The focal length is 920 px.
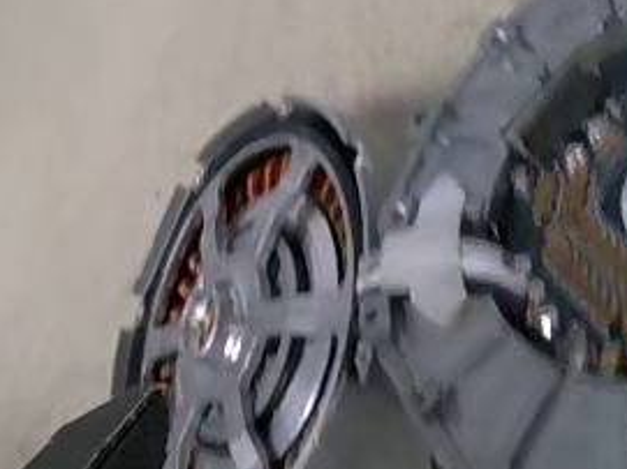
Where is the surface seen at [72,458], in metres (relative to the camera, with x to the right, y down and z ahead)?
(-0.022, 0.021, 0.086)

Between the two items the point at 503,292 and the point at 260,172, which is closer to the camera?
the point at 503,292

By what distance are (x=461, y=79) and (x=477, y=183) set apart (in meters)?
0.018

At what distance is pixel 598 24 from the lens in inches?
4.32

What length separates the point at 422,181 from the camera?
0.122 m

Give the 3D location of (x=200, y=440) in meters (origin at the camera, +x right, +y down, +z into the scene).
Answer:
(-0.018, 0.034, 0.151)

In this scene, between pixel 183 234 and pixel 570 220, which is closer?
pixel 570 220

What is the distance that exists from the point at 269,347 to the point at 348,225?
0.024 metres

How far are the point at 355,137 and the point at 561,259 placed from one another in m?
0.052

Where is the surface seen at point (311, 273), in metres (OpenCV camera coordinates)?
(0.000, 0.006, 0.147)

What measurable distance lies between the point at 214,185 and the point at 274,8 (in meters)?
0.086

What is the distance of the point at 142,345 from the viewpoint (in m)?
0.186

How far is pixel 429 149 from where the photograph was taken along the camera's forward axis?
0.406ft

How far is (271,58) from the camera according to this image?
0.239 metres

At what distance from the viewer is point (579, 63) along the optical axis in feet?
0.361

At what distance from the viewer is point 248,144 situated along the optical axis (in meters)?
0.172

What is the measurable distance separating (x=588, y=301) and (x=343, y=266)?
0.045 m

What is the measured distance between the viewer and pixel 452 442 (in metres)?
0.101

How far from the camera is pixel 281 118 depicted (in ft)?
0.545

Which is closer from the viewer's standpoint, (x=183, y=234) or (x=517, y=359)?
(x=517, y=359)
